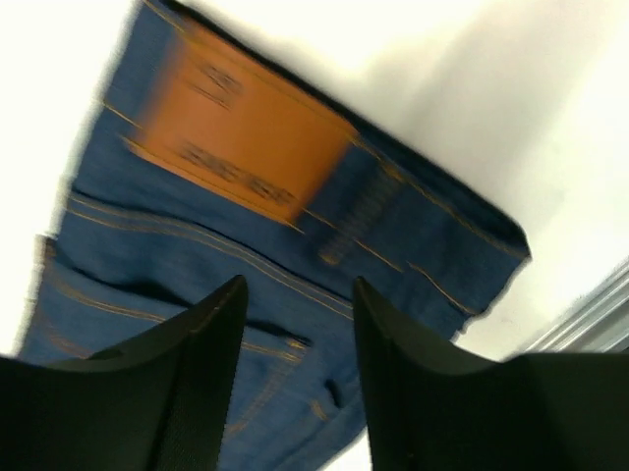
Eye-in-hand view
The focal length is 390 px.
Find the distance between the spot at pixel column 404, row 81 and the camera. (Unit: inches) Its depth is about 6.4 in.
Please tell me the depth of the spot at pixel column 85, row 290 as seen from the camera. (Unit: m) 0.198 m, roughly.
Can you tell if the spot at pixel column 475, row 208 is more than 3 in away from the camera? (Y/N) Y
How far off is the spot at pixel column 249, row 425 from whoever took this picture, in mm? Estimated at 255 mm.
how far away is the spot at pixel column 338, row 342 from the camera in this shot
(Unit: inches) Close to 9.1 in.
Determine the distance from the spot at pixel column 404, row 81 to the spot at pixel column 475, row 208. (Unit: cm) It's about 7.2 cm.
